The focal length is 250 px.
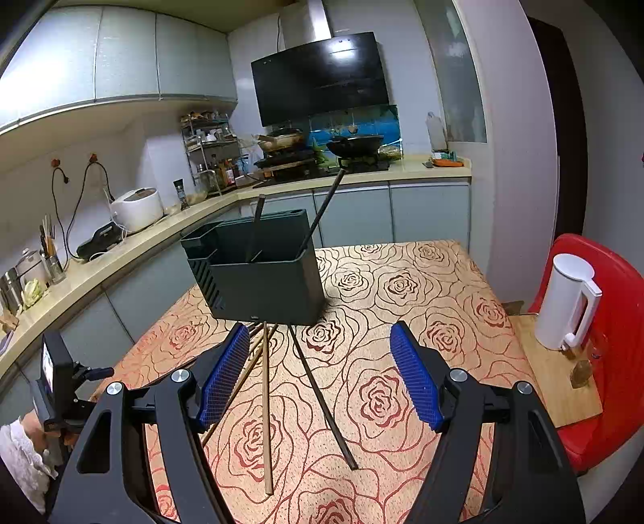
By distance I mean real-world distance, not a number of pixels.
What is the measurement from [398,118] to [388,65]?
0.38m

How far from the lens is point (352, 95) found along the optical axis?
123.2 cm

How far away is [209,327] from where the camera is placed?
0.41m

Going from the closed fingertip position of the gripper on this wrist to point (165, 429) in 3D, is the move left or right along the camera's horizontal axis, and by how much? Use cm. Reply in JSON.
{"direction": "left", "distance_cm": 4.5}

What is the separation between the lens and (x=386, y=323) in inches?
13.72

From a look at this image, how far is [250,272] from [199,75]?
1.57 m

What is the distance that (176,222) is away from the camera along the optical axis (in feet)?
2.97

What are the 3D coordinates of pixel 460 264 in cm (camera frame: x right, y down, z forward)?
(28.4, 0.0, 44.5)

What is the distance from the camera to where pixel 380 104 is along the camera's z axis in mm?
1220

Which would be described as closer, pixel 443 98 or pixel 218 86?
pixel 443 98

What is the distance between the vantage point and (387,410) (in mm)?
222

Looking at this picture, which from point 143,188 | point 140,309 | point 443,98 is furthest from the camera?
point 443,98

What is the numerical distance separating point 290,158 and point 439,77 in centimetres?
105.7

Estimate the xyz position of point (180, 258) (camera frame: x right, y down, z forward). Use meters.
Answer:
(-0.580, -0.024, 0.912)

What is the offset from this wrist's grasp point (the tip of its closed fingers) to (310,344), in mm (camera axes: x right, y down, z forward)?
(-14, 75, 208)

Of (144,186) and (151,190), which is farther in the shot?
(144,186)

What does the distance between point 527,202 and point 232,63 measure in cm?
207.7

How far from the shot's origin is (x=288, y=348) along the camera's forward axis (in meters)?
0.34

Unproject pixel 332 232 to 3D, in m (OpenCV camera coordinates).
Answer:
(0.061, -0.160, 1.232)

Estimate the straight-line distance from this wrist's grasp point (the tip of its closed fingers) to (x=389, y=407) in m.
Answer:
0.17

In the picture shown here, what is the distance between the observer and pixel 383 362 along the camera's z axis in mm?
283

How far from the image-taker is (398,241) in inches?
45.56

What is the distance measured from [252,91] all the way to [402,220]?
1420mm

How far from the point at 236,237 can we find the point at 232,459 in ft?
1.04

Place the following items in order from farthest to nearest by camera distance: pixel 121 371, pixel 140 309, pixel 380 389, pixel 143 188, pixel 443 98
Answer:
pixel 443 98, pixel 143 188, pixel 140 309, pixel 121 371, pixel 380 389

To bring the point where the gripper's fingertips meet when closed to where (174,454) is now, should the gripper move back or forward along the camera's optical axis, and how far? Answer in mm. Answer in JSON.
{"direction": "back", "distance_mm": 88}

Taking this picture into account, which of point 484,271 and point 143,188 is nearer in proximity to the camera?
point 484,271
